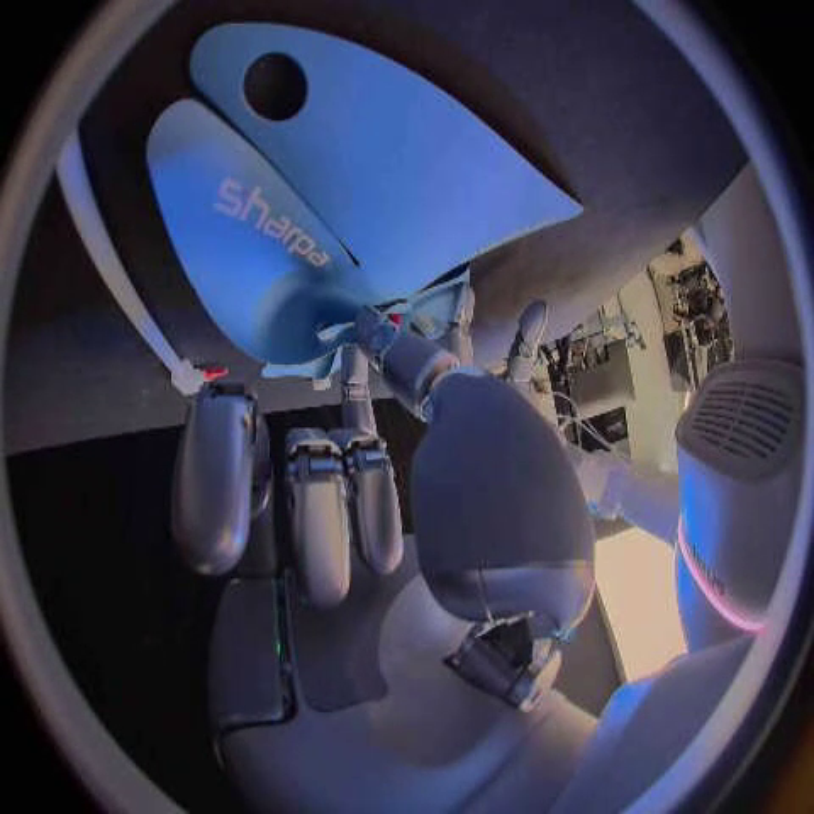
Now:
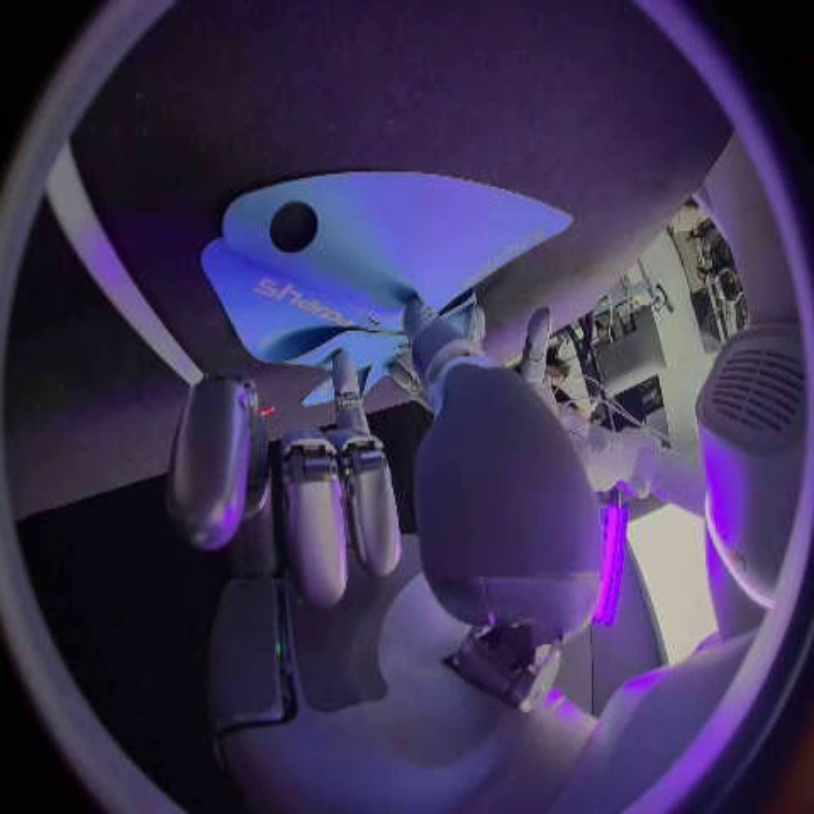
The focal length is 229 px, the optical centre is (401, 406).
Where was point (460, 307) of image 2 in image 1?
[450, 283]
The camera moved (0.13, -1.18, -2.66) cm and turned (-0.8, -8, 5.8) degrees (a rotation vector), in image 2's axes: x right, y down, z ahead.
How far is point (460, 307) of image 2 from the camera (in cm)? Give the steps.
Match in image 1: (450, 283)
Lens distortion: too large to triangulate
Depth by eye ≈ 16.8 cm
